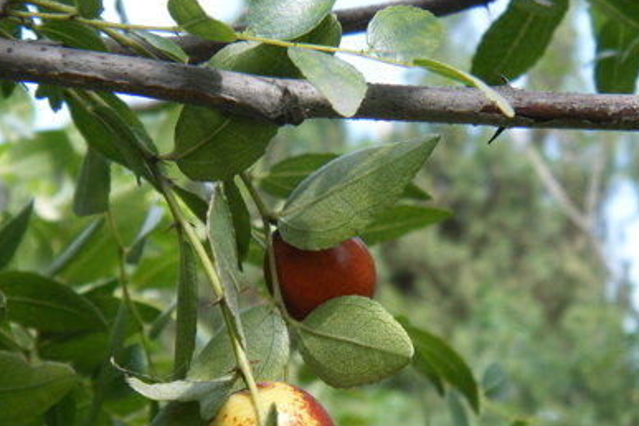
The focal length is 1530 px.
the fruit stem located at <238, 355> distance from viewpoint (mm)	311
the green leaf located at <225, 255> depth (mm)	314
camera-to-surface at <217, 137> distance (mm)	335
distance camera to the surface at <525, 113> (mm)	329
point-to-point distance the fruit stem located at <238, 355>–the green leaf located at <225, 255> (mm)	21
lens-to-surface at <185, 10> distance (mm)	332
